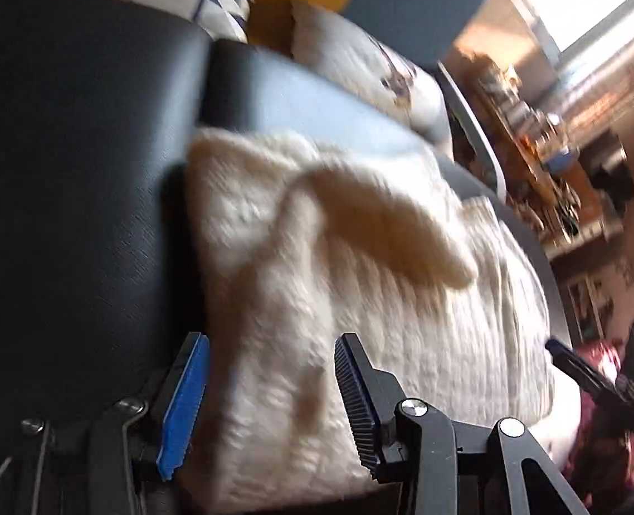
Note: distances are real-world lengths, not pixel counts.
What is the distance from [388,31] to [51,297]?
954 millimetres

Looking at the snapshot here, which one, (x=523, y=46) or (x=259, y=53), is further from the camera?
(x=523, y=46)

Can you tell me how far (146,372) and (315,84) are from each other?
1.076 feet

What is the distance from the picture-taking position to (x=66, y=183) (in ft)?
0.49

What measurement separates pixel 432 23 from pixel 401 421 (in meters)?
1.03

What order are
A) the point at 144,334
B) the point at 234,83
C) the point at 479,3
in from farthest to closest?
the point at 479,3 > the point at 234,83 > the point at 144,334

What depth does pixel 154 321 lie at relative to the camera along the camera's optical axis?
0.514 feet

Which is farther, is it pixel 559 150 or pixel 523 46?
pixel 559 150

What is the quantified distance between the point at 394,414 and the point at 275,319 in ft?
0.23

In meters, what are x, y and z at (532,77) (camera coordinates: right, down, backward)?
(1.082, -0.845, -1.251)

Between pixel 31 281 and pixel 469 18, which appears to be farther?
pixel 469 18

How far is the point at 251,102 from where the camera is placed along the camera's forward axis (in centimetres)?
27.0

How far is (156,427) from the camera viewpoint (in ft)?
0.23

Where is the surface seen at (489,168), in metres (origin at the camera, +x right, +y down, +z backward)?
(0.439, -0.217, -0.763)

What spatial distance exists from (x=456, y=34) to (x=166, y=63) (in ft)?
3.12

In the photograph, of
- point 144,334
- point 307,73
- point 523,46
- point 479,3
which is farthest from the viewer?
point 523,46

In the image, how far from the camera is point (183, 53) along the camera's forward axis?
246 millimetres

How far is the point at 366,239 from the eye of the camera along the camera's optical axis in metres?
0.20

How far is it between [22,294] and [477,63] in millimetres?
1582

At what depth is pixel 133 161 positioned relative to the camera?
0.597ft

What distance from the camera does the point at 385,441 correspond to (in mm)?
78

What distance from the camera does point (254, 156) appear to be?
18.5 cm

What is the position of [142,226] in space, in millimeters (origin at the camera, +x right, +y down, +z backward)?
(-96, -17, -171)
